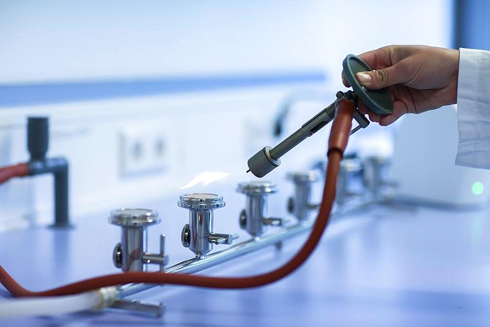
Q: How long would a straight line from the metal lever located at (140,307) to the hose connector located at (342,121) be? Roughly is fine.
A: The segment joining the metal lever located at (140,307) and the hose connector located at (342,121) has a length of 1 foot.
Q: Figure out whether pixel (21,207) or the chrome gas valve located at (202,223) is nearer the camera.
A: Between the chrome gas valve located at (202,223) and pixel (21,207), the one that comes first in depth is the chrome gas valve located at (202,223).
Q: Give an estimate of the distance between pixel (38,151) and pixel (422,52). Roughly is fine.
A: A straight line from pixel (38,151) to pixel (422,52) would be 2 feet long.
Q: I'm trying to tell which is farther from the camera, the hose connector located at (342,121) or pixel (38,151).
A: Comparing the hose connector located at (342,121) with pixel (38,151), the object at greater depth is pixel (38,151).
